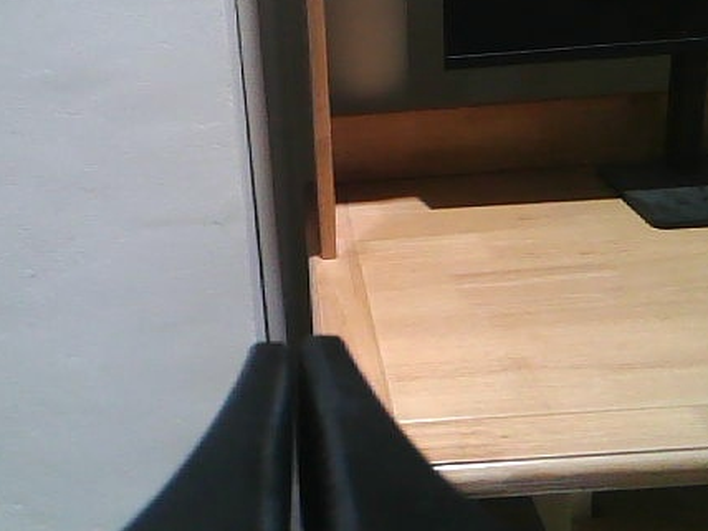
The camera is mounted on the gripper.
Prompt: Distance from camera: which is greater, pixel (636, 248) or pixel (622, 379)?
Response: pixel (636, 248)

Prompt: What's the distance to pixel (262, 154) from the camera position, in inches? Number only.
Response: 31.1

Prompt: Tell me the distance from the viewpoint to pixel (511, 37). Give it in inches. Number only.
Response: 29.9

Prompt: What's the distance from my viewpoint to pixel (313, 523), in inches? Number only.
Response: 4.0

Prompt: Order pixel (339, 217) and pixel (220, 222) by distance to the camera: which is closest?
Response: pixel (220, 222)

